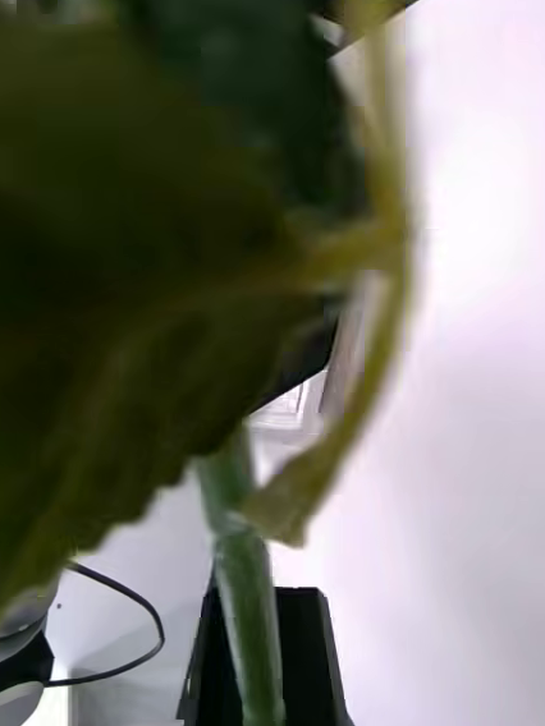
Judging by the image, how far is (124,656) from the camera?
2623 mm

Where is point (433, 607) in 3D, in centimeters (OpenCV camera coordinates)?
(13.0, 19.9, 41.3)

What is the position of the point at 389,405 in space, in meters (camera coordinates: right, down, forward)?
(0.115, 0.042, 0.502)

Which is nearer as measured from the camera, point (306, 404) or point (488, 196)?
point (488, 196)

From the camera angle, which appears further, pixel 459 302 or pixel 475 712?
pixel 459 302

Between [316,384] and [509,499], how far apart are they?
0.833 ft

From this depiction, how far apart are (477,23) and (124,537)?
98.43 inches

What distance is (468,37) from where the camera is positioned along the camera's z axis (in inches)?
18.44

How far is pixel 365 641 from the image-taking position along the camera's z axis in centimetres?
48.3

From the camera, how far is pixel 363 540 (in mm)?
506

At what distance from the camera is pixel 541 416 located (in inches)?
13.79

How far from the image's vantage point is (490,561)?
0.37 meters

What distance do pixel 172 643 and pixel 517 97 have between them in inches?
119.26

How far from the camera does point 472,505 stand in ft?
1.29

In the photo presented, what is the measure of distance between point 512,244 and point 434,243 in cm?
9.1

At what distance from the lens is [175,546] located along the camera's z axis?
262.4 cm

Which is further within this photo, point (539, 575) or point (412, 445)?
point (412, 445)

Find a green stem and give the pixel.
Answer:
(246, 609)

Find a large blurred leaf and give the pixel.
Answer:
(110,326)
